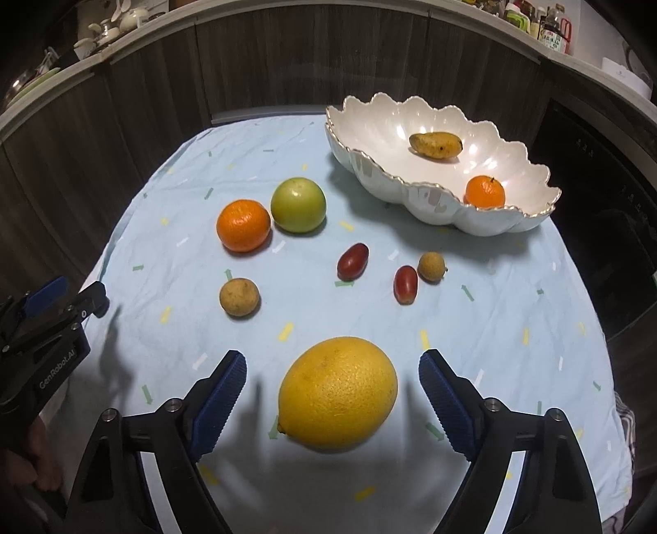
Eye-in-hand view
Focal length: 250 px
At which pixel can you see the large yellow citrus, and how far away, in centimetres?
column 338, row 394, 10 centimetres
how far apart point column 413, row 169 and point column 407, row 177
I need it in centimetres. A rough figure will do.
About 2 centimetres
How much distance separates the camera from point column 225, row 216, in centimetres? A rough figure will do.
About 18 centimetres
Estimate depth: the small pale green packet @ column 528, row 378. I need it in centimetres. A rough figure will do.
There isn't a small pale green packet in this view.
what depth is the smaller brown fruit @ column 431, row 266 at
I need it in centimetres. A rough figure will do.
About 18 centimetres
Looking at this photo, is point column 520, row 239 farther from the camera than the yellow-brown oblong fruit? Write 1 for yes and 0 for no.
0
